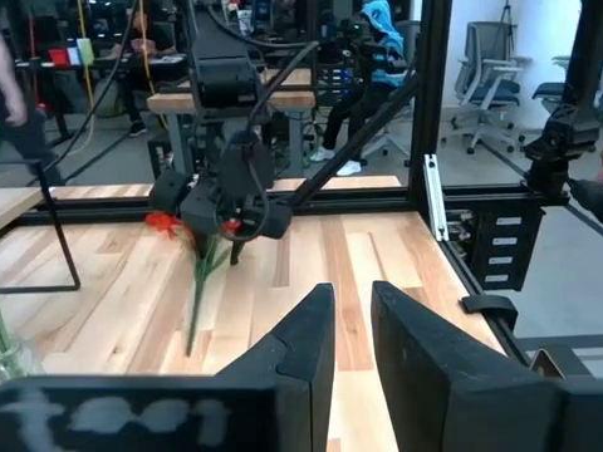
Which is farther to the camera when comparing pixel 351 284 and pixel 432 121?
pixel 432 121

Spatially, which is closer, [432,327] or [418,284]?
[432,327]

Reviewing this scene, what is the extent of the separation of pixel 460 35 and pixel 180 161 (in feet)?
10.02

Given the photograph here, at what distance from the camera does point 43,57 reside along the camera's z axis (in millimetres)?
4005

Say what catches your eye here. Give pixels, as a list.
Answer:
- flower (197,283)

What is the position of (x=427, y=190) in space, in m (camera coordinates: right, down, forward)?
(0.213, -0.060, 0.676)

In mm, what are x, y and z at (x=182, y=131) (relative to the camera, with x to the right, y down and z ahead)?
(-580, -465, 2023)

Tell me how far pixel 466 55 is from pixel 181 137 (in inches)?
118.74

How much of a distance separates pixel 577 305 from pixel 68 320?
2024mm

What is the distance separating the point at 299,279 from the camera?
0.56 meters

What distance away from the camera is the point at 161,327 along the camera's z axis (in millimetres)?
486

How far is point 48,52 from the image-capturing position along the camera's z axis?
3.94m

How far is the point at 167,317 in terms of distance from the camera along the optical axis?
50.2 centimetres

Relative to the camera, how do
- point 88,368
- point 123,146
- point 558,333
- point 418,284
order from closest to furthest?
point 88,368
point 418,284
point 558,333
point 123,146

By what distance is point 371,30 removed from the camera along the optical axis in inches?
75.42

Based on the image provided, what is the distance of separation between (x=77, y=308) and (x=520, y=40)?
428.7cm

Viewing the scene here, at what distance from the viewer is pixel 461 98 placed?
149.82 inches

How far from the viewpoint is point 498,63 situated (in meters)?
3.51
